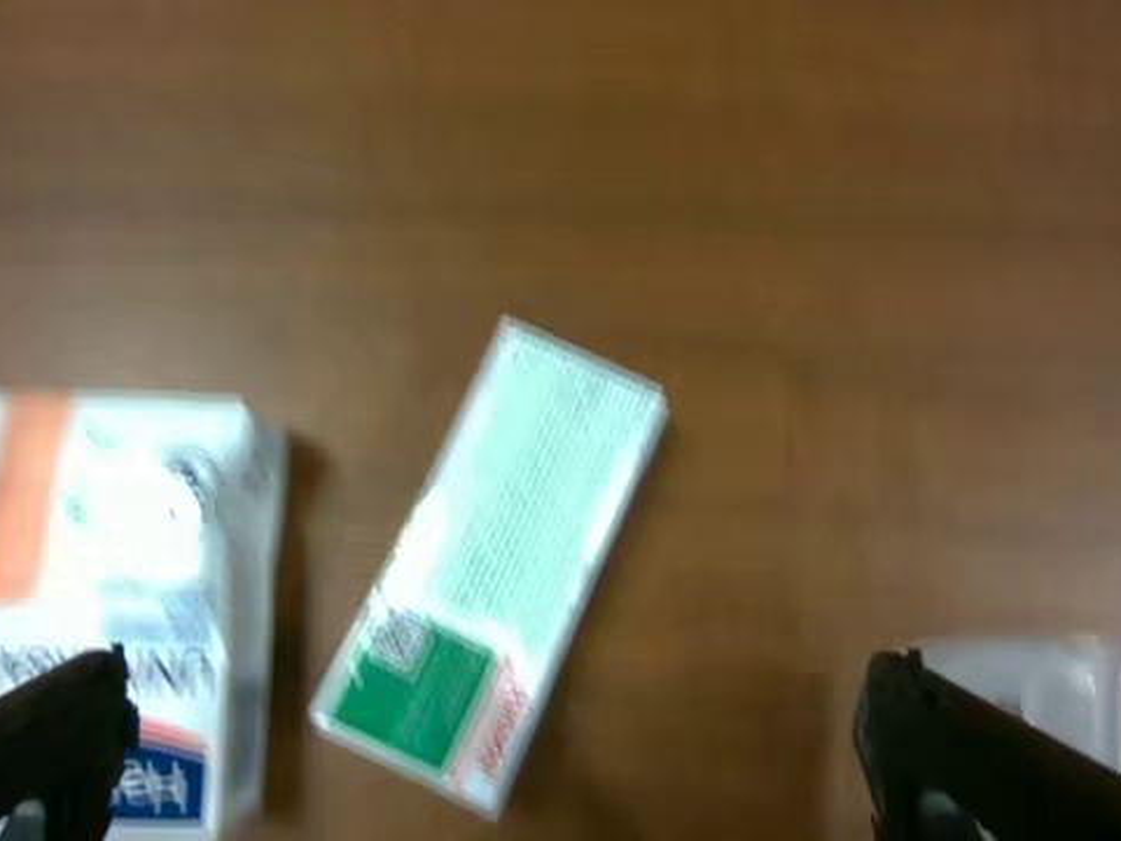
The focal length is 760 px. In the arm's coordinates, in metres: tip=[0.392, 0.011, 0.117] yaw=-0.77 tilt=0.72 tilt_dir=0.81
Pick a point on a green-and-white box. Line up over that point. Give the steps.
Green-and-white box: pixel (486, 557)
Going straight down, the gripper lands at: (495, 659)
Error right in the picture ≈ -0.002 m
Error up in the picture ≈ 0.025 m
Picture right, in the arm's axes = (cos(yaw), sin(yaw)) = (cos(-0.77), sin(-0.77)) = (0.718, -0.696)
Picture up, in the arm's axes = (-sin(yaw), cos(yaw)) = (0.696, 0.718)
Move = error right × picture right + error up × picture up = -0.002 × (0.718, -0.696) + 0.025 × (0.696, 0.718) = (0.016, 0.019) m
Goal = tip + move = (0.392, 0.011) + (0.016, 0.019) = (0.408, 0.030) m
Distance to move = √(0.016² + 0.019²) = 0.025 m
Lined up before moving (within 0.02 m)? 0.025 ≥ 0.02, so no
